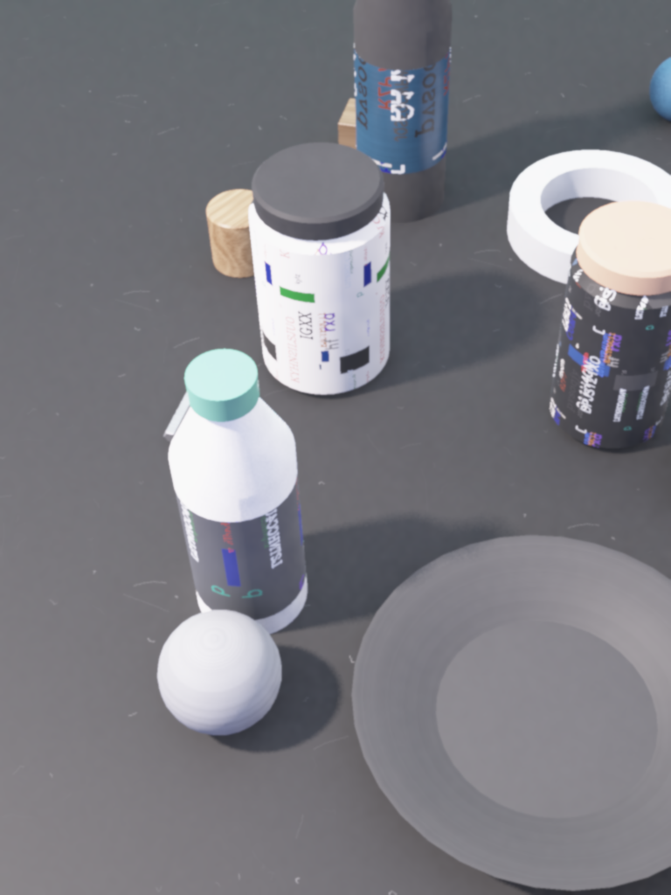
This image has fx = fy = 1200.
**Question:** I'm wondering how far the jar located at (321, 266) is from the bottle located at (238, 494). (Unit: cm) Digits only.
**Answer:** 16.4

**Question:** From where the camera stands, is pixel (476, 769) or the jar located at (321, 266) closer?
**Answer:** pixel (476, 769)

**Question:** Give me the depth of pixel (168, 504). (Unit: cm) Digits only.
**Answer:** 65.8

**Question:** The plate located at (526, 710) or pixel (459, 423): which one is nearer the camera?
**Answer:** plate located at (526, 710)

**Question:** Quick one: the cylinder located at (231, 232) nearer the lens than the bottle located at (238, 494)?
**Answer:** no

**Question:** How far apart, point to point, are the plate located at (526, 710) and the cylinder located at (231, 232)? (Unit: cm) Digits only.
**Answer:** 35.4

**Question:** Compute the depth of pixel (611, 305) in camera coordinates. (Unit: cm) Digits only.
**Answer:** 59.3

